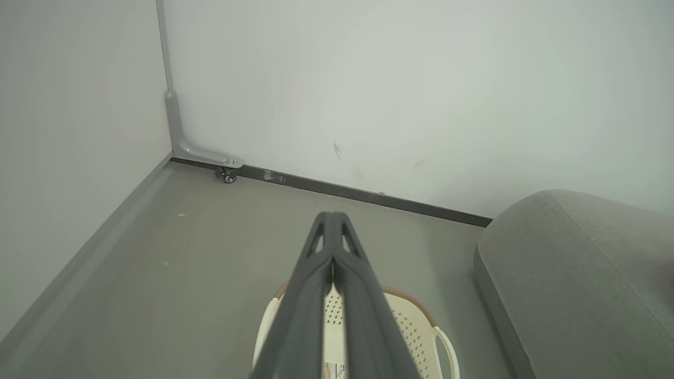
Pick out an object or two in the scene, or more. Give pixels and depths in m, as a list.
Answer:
- grey floor [210,253]: 0.654 m
- white wall [368,79]: 0.707 m
- small black caster [228,178]: 0.854 m

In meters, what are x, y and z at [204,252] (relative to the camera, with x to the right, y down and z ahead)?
(-0.342, 0.133, 0.651)

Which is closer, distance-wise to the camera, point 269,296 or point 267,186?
point 269,296

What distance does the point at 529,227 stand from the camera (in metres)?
0.587

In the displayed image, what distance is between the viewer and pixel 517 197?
929mm

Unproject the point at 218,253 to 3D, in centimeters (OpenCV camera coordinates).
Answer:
(-30.9, 13.8, 66.2)

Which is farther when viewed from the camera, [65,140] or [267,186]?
[267,186]

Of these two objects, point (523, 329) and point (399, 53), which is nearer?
point (523, 329)

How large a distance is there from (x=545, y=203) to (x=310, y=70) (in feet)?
2.223

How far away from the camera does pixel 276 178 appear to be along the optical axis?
917mm

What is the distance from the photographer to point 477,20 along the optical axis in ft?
1.983

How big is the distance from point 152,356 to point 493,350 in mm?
776

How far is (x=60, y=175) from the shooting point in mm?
430

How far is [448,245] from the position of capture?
0.900 m

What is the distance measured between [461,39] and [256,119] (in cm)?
60.6

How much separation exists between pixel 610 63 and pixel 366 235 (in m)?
0.817

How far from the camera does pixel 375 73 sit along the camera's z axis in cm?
69.6

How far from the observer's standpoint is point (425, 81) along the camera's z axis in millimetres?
700
